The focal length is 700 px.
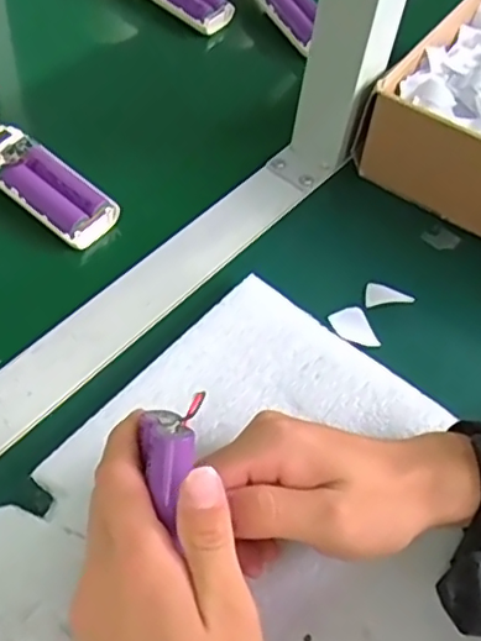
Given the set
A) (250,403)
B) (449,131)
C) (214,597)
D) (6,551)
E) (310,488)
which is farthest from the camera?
(449,131)

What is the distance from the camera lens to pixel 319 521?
281 mm

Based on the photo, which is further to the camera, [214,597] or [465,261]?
[465,261]

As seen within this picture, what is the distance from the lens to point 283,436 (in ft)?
0.95

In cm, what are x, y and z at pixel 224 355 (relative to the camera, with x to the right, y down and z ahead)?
(-0.9, 2.0, 39.9)

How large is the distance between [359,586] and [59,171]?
1.020 ft

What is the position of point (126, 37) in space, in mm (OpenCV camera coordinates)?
(-110, -273, 668)

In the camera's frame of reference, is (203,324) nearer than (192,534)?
No

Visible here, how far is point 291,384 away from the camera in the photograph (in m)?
0.39

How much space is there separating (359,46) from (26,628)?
0.37 m

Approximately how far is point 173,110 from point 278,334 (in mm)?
372

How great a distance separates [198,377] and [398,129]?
0.21m

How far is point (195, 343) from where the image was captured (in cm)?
40.2

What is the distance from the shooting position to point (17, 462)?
363mm

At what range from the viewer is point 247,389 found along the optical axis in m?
0.39

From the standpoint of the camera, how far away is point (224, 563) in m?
0.26

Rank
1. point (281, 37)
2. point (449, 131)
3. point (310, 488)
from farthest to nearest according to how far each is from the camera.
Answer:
point (281, 37) → point (449, 131) → point (310, 488)

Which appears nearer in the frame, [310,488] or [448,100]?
[310,488]

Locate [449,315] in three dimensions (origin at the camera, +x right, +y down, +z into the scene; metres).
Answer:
(0.128, -0.003, 0.436)

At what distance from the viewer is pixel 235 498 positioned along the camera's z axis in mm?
287

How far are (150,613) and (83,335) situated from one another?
194 mm

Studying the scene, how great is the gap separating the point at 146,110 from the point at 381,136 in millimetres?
315

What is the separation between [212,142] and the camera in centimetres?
70.1
